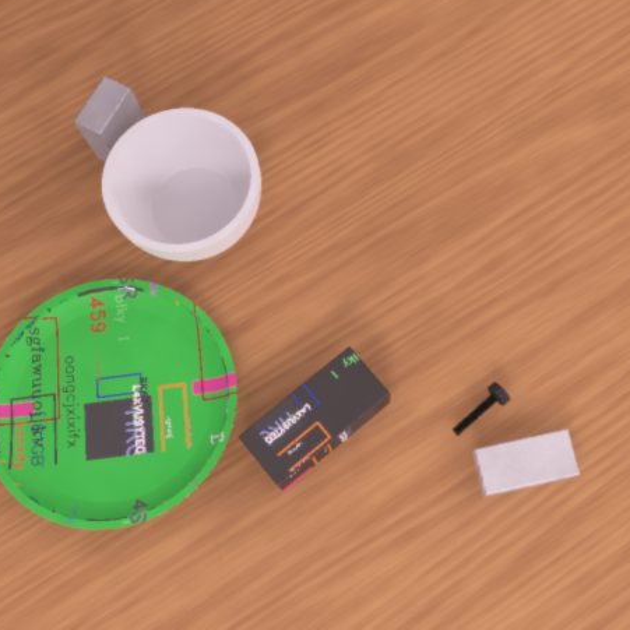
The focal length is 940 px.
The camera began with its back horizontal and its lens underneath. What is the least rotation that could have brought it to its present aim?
17°.

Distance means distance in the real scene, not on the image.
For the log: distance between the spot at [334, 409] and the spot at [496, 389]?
0.097 meters.

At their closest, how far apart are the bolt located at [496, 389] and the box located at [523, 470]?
0.012 meters.

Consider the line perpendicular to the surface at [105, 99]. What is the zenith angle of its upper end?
0°.

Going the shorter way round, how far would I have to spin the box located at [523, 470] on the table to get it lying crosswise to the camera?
11°.

